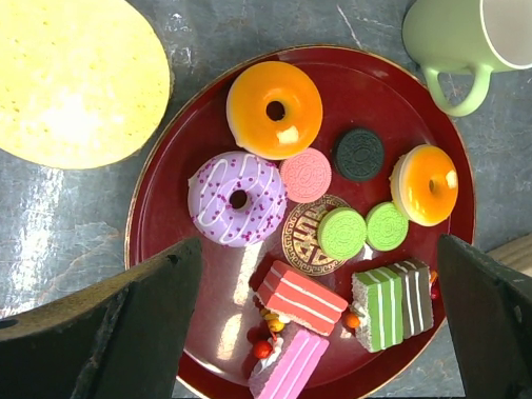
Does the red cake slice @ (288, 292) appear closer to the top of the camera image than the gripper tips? No.
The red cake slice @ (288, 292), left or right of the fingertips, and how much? 2.4 cm to the left or so.
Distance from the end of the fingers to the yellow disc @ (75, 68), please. Approximately 17.9 cm.
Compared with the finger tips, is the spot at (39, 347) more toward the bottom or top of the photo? The spot at (39, 347) is closer to the bottom edge than the finger tips.
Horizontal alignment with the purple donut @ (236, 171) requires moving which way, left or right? From what I can see, left.
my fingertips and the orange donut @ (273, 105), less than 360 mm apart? yes
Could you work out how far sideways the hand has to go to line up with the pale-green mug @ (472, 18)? About 10.1 cm to the right, I think.
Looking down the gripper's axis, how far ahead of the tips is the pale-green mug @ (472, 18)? 18.1 cm in the pointing direction.
